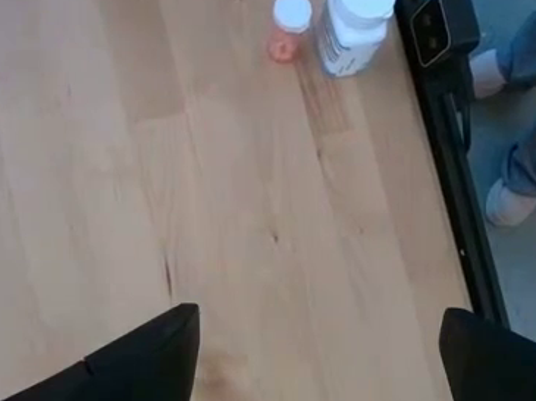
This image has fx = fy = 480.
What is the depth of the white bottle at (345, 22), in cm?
35.3
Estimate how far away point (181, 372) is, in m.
0.09
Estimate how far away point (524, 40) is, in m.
1.10
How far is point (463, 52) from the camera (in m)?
0.37
